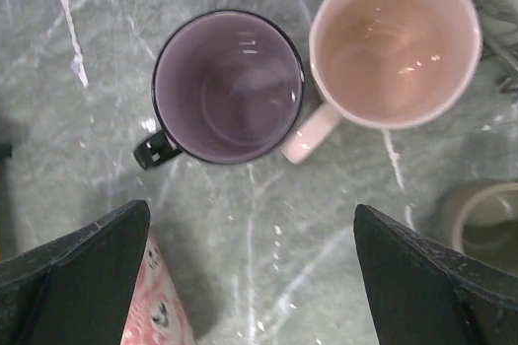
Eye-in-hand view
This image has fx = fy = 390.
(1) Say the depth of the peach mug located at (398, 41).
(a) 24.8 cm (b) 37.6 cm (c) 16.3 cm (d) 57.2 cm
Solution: (a)
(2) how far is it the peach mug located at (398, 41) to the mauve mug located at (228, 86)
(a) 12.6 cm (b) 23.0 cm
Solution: (a)
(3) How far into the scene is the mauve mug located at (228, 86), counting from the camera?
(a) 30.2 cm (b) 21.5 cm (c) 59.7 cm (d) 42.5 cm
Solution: (a)
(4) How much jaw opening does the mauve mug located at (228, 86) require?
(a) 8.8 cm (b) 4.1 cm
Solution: (a)
